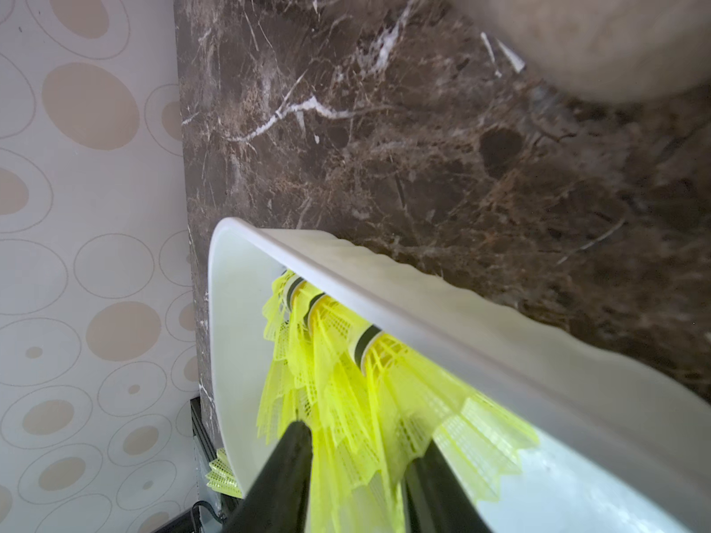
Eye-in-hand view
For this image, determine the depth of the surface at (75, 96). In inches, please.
16.3 inches.
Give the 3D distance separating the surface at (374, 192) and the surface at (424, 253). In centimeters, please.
4.4 centimeters.
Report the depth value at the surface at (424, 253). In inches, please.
5.7 inches.
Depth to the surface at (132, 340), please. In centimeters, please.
53.7 centimeters.
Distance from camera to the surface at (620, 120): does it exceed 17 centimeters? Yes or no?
No.
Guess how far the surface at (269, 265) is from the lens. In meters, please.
0.205 meters.
